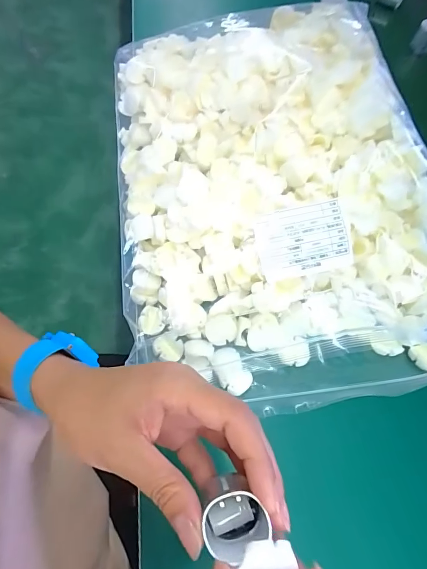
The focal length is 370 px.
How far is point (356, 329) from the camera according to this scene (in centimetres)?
35.3

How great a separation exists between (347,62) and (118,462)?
40.7 centimetres

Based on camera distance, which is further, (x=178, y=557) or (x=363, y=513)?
(x=363, y=513)

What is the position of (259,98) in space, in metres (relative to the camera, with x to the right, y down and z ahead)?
(0.047, -0.193, 0.384)

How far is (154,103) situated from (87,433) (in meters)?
0.36

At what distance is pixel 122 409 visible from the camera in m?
0.19

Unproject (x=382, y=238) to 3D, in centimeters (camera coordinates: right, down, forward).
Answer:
(14.8, -4.2, 34.3)

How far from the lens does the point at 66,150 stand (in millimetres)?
1451

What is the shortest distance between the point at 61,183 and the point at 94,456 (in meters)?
1.42

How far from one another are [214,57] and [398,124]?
0.20m

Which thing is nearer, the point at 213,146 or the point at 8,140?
the point at 213,146

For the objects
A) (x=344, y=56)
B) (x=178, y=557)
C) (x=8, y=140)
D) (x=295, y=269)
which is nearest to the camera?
(x=178, y=557)

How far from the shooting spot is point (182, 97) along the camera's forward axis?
397 mm

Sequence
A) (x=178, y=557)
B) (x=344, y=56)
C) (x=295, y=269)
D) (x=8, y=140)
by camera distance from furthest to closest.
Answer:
(x=8, y=140) → (x=344, y=56) → (x=295, y=269) → (x=178, y=557)

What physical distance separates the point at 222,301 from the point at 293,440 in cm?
23.3

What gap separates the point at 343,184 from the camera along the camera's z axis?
1.109ft

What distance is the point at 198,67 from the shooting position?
0.40 m

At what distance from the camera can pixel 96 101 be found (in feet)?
5.23

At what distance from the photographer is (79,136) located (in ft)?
4.90

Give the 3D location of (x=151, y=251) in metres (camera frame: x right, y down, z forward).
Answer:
(-0.059, -0.031, 0.345)

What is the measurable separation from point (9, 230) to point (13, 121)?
60.0 centimetres

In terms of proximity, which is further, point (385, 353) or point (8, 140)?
point (8, 140)

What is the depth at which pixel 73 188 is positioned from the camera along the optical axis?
1.39m
